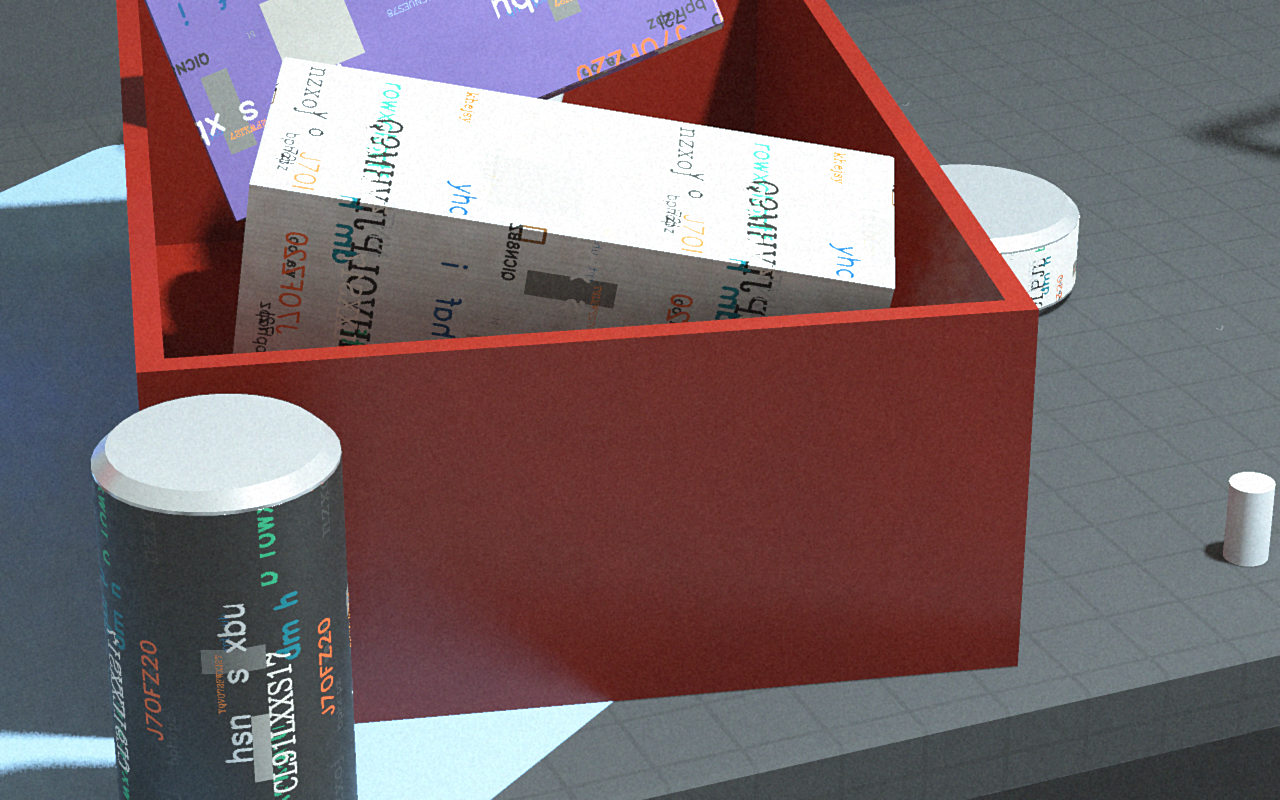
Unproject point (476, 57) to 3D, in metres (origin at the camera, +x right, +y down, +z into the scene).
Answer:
(-0.054, -0.112, 1.031)

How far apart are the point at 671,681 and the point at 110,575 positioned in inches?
7.67

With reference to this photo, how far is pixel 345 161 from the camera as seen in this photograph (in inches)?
36.46

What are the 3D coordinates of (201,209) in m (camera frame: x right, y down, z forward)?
(-0.175, -0.076, 1.254)

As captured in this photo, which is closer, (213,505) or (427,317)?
(213,505)

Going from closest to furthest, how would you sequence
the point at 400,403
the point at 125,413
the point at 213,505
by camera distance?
the point at 213,505, the point at 400,403, the point at 125,413

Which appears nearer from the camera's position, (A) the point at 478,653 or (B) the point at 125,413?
(A) the point at 478,653

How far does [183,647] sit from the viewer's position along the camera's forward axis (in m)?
0.82

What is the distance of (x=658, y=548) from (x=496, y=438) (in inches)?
2.44

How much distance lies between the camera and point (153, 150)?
124.0 centimetres

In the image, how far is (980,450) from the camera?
930 mm

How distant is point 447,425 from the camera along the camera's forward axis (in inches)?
35.35

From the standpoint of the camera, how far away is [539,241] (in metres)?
0.92

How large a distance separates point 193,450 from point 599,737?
0.17 m

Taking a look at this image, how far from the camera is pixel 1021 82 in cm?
143.9

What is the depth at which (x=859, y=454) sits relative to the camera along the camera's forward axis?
3.032 feet

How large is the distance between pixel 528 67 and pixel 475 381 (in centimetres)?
17.2
